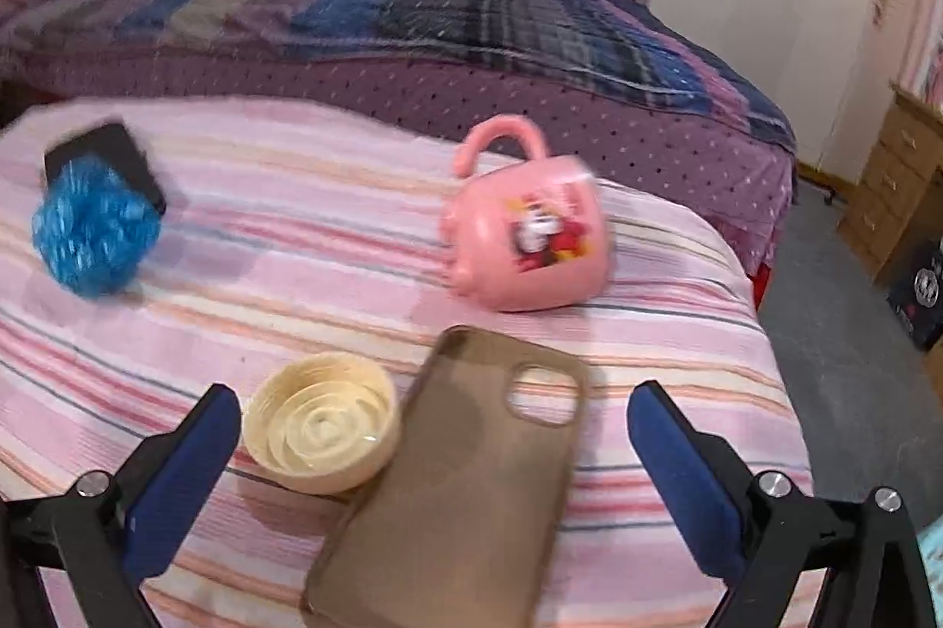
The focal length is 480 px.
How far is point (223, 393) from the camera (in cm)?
10.1
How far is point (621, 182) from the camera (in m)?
0.786
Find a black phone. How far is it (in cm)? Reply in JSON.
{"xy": [111, 142], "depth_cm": 31.2}
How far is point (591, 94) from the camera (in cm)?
71.6
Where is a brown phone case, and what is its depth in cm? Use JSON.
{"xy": [436, 562], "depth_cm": 14.2}
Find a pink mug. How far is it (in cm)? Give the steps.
Pixel: (526, 229)
Edges: (441, 223), (598, 201)
Apparent size = √((598 − 441)² + (223 − 201)²) = 159 px
True size ≈ 7.8 cm
Distance = focal length × true size ÷ apparent size = 480 × 7.8 ÷ 159 = 23.5 cm
